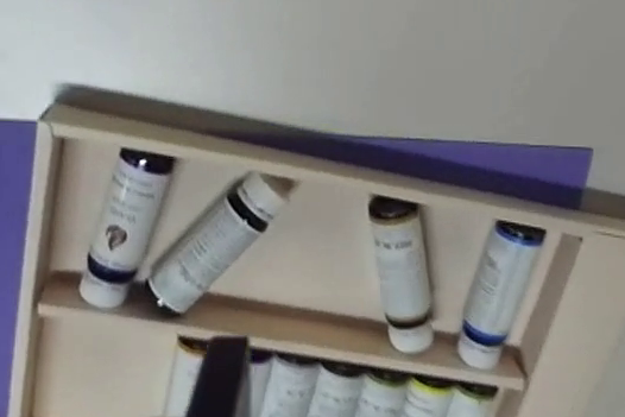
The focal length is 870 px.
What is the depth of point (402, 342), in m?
0.435
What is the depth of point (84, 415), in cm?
45.3
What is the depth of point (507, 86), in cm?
40.3
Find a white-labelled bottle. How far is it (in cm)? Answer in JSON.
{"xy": [507, 260], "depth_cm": 41.7}
